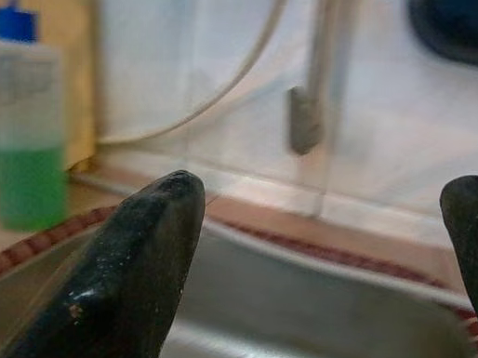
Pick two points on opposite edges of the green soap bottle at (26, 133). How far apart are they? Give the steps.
True size ≈ 19.8 cm
Edge pixels: (21, 11), (31, 230)
Size in pixels = √((31 − 21)² + (230 − 11)²) = 219 px
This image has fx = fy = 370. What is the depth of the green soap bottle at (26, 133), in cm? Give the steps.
Depth = focal length × true size / size in pixels = 370 × 19.8 / 219 = 33.5 cm
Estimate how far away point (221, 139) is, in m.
0.48
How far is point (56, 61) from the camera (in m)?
0.33
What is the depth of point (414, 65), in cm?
40.2
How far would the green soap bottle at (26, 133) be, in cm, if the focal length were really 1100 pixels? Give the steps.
Depth = focal length × true size / size in pixels = 1100 × 19.8 / 219 = 99.5 cm
